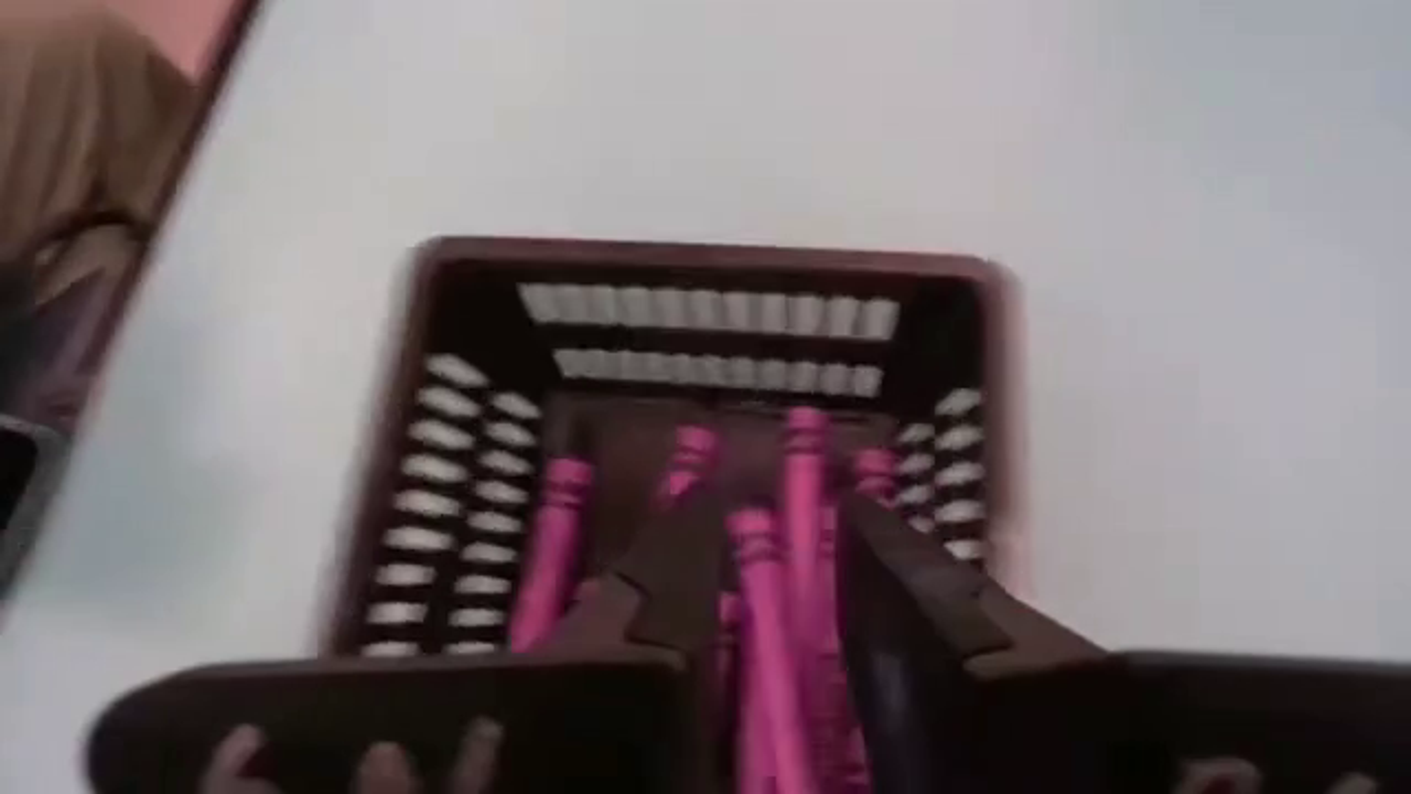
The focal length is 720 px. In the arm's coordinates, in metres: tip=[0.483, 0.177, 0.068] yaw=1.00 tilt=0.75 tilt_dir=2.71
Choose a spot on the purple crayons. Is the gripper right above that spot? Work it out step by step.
Purple crayons: pixel (761, 596)
Where the gripper would land: (794, 573)
Offset right in the picture ≈ -0.007 m
Offset up in the picture ≈ -0.004 m
Picture right, in the arm's axes = (cos(yaw), sin(yaw)) = (cos(1.00), sin(1.00)) = (0.540, 0.841)
Picture up, in the arm's axes = (-sin(yaw), cos(yaw)) = (-0.841, 0.540)
Move = offset right * picture right + offset up * picture up = -0.007 * (0.540, 0.841) + (-0.004) * (-0.841, 0.540) = (0.000, -0.008) m
Goal = tip + move = (0.483, 0.177) + (0.000, -0.008) = (0.483, 0.169) m
Distance to move = sqrt(0.000^2 + (-0.008)^2) = 0.008 m
Lined up (within 0.02 m)? 0.008 < 0.02, so yes
